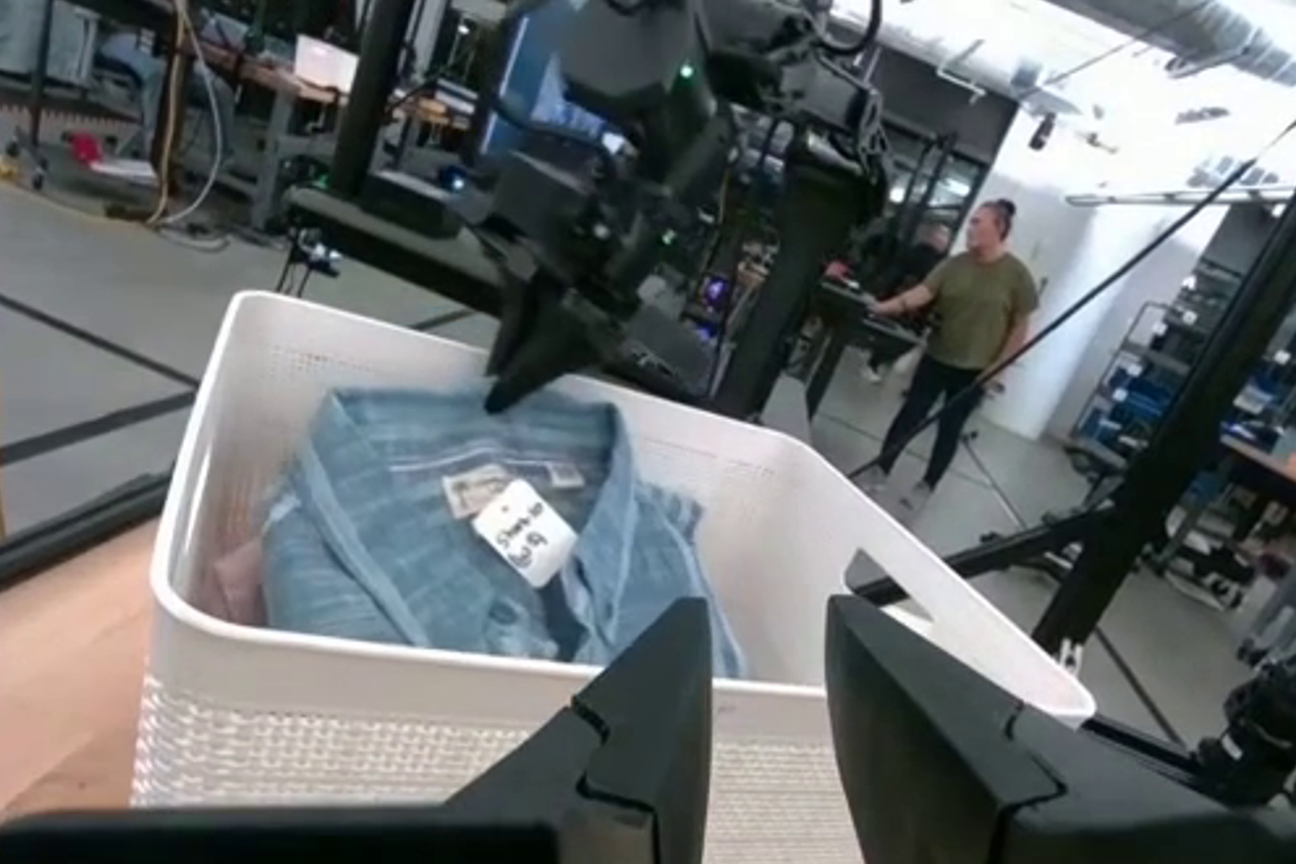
### Could you tell me the width of the white label near <522, 524>?
49 mm.

### In this image, which is closer: the white label near <522, 524> or the shirt near <380, 569>?
The shirt.

